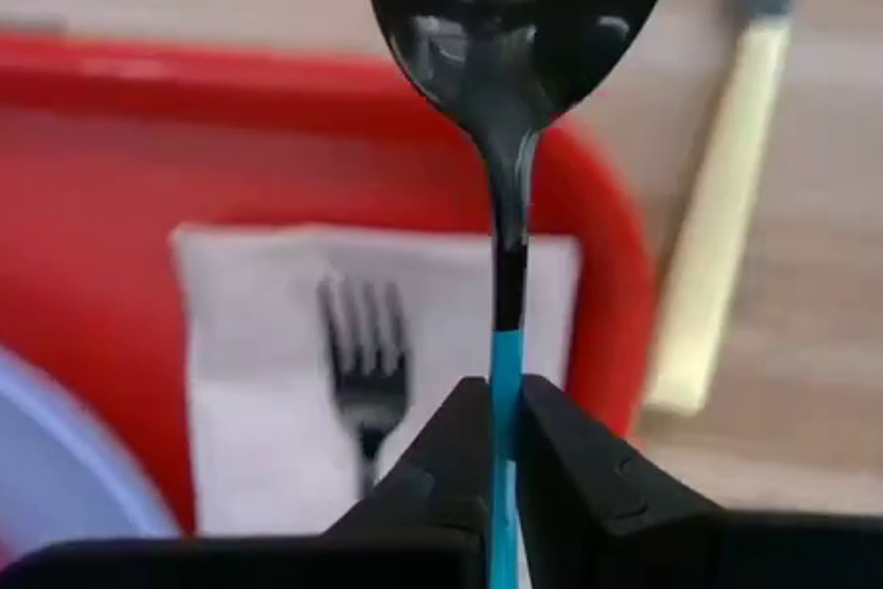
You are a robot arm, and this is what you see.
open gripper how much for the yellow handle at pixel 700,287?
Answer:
1.7 centimeters
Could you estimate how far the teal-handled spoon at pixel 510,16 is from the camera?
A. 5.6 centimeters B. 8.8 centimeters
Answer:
B.
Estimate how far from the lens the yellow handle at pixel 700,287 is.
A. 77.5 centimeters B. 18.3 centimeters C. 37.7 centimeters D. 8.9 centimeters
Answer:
B.
